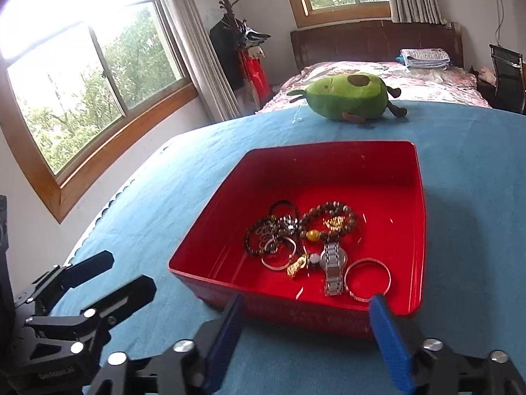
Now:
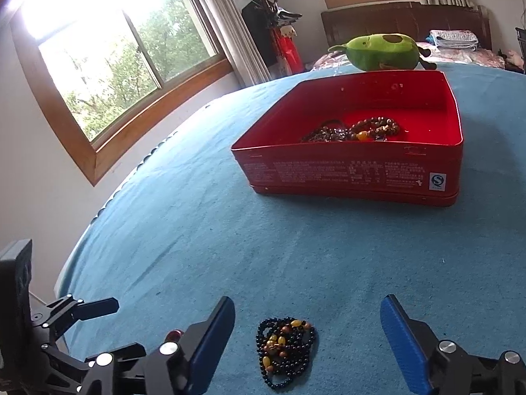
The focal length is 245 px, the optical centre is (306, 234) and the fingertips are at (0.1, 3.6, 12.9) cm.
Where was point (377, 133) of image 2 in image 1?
[328, 236]
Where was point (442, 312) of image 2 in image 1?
out of view
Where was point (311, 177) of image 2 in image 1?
[255, 295]
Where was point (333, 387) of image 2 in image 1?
out of view
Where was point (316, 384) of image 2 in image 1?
out of view
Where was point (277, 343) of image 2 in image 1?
out of view
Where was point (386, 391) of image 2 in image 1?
out of view
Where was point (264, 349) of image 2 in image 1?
out of view
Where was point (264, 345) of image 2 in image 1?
out of view
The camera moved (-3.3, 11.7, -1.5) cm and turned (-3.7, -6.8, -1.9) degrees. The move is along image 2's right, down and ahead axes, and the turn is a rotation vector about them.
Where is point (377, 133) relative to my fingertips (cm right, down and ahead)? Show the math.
In image 1: (328, 236)
Lens distortion: too large to triangulate
Estimated depth ≈ 29.4 cm
Right of the camera ≈ 9.3 cm
Down from the camera ≈ -13.3 cm
From the fingertips = (right, down, depth) − fingertips = (9.3, -13.3, 29.4) − (0.1, 3.6, 12.9) = (9.2, -16.9, 16.5) cm
Would the fingertips close on that exact spot? no
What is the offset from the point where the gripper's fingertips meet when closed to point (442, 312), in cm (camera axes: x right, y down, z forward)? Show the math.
In image 1: out of view, so can't triangulate
Estimated depth ≈ 15.4 cm
Right of the camera ≈ 10.0 cm
Down from the camera ≈ 5.8 cm
From the fingertips = (right, down, depth) − fingertips = (10.0, 5.8, 15.4) − (0.1, 3.6, 12.9) = (9.9, 2.2, 2.5) cm
Would the fingertips close on that exact spot? no
